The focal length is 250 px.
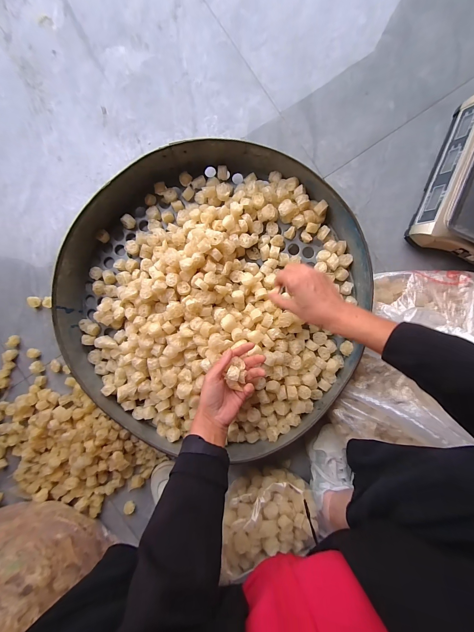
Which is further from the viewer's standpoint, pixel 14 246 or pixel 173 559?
pixel 14 246

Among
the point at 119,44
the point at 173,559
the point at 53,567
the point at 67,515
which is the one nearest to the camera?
the point at 173,559

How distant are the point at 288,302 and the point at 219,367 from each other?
0.150 m

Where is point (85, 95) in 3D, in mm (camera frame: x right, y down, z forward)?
(-326, -475, 545)

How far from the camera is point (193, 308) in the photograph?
47.5 centimetres

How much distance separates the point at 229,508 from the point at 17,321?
0.583m

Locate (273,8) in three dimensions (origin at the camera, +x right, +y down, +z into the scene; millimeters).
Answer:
(80, -684, 563)

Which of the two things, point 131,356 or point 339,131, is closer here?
point 131,356

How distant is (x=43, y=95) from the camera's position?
53.9 centimetres

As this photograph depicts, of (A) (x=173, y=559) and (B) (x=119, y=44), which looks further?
(B) (x=119, y=44)

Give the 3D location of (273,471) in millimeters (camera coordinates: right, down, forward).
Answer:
(74, 319, 519)

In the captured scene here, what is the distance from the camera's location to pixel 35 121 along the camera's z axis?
539 millimetres

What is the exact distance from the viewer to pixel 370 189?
1.869ft

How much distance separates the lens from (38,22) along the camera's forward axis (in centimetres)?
53.7

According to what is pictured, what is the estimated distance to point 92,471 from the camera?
1.726 ft

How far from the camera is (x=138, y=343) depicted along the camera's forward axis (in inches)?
19.58

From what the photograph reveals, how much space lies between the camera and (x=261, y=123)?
0.565 metres

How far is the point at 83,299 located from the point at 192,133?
43.7 centimetres

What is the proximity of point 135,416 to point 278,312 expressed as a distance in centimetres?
35.1

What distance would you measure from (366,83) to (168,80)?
0.441 metres

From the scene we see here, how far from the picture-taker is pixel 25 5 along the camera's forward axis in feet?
1.748

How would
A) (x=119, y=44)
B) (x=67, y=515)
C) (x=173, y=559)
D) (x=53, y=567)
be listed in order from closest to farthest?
(x=173, y=559) → (x=53, y=567) → (x=67, y=515) → (x=119, y=44)

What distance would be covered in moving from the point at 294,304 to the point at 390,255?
1.112 ft
